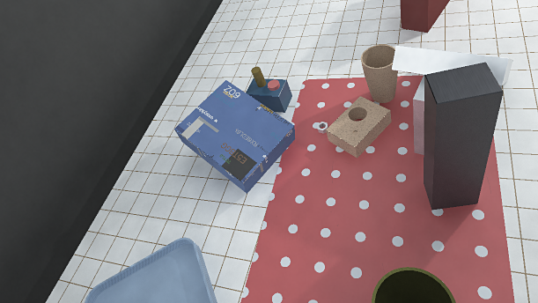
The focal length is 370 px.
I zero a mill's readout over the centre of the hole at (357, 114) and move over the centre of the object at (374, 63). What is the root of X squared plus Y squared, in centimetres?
7.2 cm
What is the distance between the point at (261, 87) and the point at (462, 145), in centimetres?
35.7 cm
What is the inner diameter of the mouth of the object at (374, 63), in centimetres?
4.9 cm
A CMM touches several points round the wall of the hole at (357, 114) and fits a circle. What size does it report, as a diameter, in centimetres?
2.8 cm
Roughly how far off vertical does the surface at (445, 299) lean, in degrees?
9°
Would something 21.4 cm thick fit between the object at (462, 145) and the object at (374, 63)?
No
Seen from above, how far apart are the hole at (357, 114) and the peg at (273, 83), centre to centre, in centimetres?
15.3 cm
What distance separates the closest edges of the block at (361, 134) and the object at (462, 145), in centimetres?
9.5 cm
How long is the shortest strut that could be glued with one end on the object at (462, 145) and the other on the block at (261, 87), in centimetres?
25.6 cm
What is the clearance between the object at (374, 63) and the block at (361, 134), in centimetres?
1.7 cm
